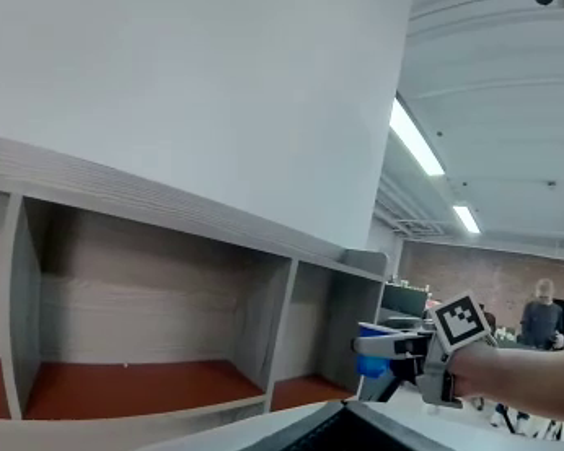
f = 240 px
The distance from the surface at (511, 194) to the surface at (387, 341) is 363.6 centimeters.
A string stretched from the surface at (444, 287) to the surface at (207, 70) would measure 461.9 centimeters.
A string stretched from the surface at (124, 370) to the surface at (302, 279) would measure 36.8 centimeters.
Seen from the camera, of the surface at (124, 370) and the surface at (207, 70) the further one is the surface at (207, 70).
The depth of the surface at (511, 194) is 244.8 centimeters.
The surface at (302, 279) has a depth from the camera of 52.6 centimeters.
